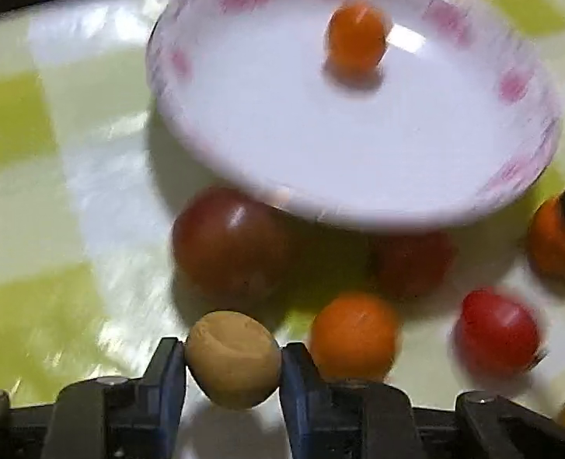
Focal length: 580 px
Q1. What is the distance between the camera and the point at [472, 203]? (Unit: millimetres)
A1. 206 millimetres

Q2. What is the distance between the camera and the point at [329, 246]? (Unit: millimetres)
A2. 227 millimetres

Q3. What is the distance between the camera and the point at [430, 264]? (Unit: millimetres)
A3. 211 millimetres

Q4. What is the distance between the camera and the point at [168, 23]? (Unit: millimetres)
A4. 246 millimetres

Q5. What is the distance between the camera and the point at [92, 344]? (Unit: millimetres)
A5. 190 millimetres

Q6. What is the distance between the camera and the point at [85, 127]? (Unit: millimetres)
A6. 245 millimetres

Q7. The point at [512, 191] — depth? (Unit: millimetres)
A7. 202 millimetres

Q8. Measure how far the point at [85, 127] and the point at [168, 23] are from each other. (Unit: millimetres)
A8. 60 millimetres

